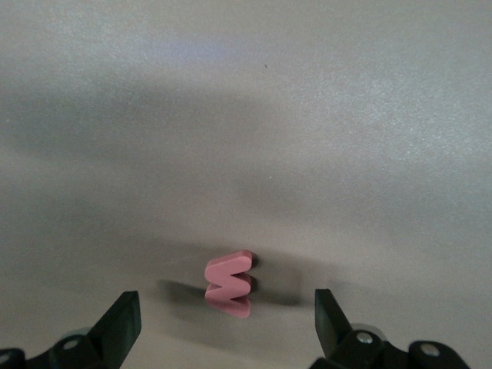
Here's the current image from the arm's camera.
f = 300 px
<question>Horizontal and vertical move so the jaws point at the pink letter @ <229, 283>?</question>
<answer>Right 0.1 cm, up 1.1 cm.</answer>
